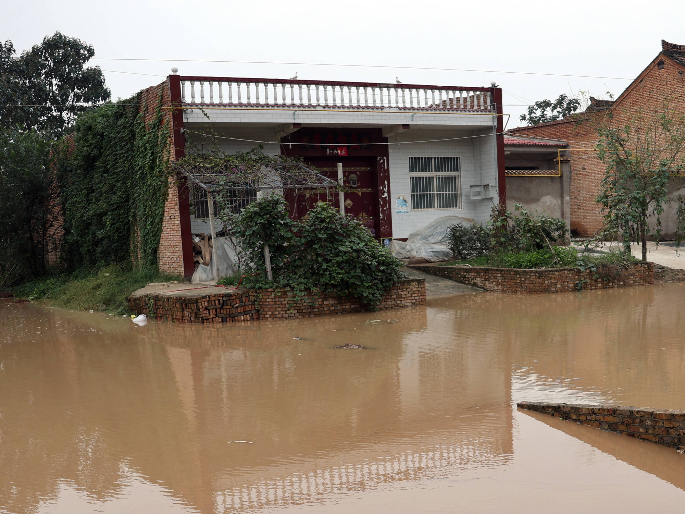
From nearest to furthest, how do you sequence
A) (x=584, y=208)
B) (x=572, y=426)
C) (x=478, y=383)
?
(x=572, y=426) → (x=478, y=383) → (x=584, y=208)

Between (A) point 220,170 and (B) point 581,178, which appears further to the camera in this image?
(B) point 581,178

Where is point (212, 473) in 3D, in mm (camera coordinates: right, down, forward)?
(-910, 1523, 4821)

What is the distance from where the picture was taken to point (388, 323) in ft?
36.1

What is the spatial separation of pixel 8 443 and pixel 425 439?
11.3ft

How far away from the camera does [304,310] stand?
39.6 feet

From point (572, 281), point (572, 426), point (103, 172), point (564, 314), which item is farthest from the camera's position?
point (103, 172)

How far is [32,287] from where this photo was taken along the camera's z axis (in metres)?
18.9

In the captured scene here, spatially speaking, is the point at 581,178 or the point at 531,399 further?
the point at 581,178

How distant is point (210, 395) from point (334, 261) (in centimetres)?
534

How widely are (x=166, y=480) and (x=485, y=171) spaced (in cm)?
1503

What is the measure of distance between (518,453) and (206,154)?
441 inches

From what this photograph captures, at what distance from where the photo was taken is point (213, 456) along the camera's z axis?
5157 millimetres

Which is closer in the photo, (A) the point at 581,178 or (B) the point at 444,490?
(B) the point at 444,490

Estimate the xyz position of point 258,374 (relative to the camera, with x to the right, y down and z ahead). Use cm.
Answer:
(-96, 135, 786)

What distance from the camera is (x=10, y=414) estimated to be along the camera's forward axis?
6.72 metres

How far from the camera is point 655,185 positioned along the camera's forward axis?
49.4 feet

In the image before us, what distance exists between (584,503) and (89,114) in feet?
53.6

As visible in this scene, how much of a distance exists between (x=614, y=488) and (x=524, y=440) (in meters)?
1.04

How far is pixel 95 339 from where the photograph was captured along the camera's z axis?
10995 millimetres

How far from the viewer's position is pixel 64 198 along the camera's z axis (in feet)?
62.1

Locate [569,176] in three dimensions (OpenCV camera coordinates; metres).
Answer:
(7.24, -2.55, 21.13)

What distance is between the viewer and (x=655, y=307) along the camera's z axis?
11.4 metres
